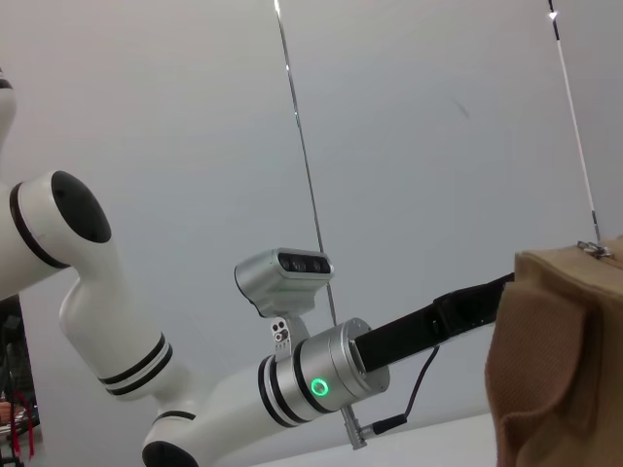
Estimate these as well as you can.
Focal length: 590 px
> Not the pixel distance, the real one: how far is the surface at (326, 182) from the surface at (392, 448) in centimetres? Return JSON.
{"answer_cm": 36.3}
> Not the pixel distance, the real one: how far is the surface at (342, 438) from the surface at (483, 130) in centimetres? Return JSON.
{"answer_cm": 47.9}
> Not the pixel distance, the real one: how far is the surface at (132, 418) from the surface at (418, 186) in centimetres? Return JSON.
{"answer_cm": 49.6}
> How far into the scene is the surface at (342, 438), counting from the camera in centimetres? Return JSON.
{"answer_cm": 80.0}
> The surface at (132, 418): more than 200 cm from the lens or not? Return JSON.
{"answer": false}
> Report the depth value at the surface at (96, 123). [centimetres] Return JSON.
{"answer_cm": 78.7}
